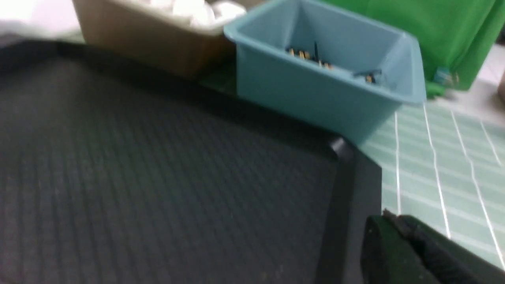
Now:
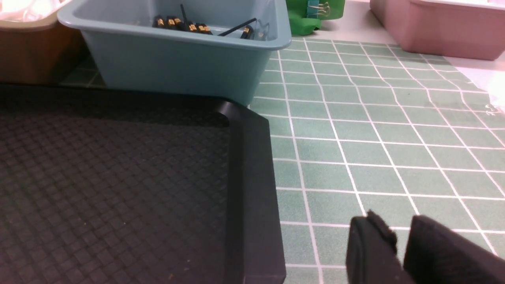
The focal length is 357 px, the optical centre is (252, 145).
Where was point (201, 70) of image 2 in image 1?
[326, 103]
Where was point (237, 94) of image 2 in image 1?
[352, 134]
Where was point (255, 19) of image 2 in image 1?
[379, 70]
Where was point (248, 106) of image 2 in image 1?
[360, 149]
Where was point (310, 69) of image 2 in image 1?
[425, 131]
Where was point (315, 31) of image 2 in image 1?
[435, 97]
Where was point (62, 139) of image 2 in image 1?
[193, 128]
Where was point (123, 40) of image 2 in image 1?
[269, 60]
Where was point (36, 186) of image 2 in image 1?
[166, 160]
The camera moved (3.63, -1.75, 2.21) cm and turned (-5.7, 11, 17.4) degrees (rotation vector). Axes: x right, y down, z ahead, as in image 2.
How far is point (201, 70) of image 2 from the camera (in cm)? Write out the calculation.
Match in image 1: (326, 103)
Lens distortion: small
With the camera's turn undone = (326, 103) rotated by (5.7, -11, -17.4) degrees = (237, 58)
Parallax in x = 237 - 201 = 36 px
Pixels from centre = 237 - 252 = -15 px
Depth = (focal length * move right - pixels from centre * move ahead) / parallax = (357 * 3.63 - (-15) * 2.21) / 36 = (1295.91 - (-33.15)) / 36 = 1329.06 / 36 = 36.9 cm
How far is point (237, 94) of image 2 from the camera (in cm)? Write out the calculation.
Match in image 1: (352, 134)
Lens distortion: small
With the camera's turn undone = (352, 134) rotated by (5.7, -11, -17.4) degrees = (270, 81)
Parallax in x = 270 - 237 = 33 px
Pixels from centre = 270 - 252 = 18 px
Depth = (focal length * move right - pixels from centre * move ahead) / parallax = (357 * 3.63 - 18 * 2.21) / 33 = (1295.91 - 39.78) / 33 = 1256.13 / 33 = 38.1 cm
